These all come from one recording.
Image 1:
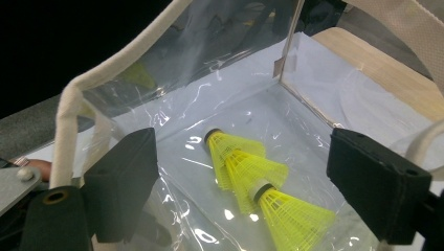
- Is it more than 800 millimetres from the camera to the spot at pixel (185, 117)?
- No
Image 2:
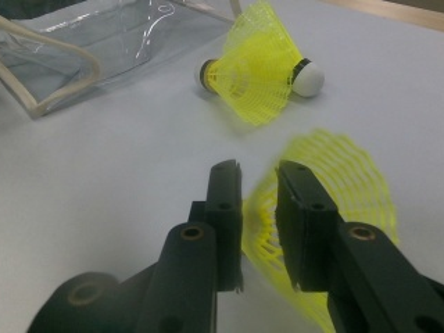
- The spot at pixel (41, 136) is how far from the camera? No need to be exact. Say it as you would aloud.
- Two hundred forty-nine millimetres
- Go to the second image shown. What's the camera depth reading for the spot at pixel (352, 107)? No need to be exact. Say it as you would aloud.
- Two hundred thirty-two millimetres
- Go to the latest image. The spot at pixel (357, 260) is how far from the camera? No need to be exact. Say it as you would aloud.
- Sixty-one millimetres
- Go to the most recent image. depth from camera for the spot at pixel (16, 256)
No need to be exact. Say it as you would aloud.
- One hundred seventy-five millimetres
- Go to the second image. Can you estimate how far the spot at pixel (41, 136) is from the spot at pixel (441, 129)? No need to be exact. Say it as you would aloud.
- Three hundred four millimetres
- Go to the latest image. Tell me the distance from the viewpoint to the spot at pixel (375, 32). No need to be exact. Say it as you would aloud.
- Three hundred eight millimetres
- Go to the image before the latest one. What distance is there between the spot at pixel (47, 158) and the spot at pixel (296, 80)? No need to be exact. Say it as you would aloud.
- Three hundred sixty-six millimetres
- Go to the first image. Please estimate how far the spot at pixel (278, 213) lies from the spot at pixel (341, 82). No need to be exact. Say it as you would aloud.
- Two hundred thirty-two millimetres
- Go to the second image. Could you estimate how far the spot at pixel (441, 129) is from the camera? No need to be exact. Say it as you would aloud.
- Two hundred five millimetres
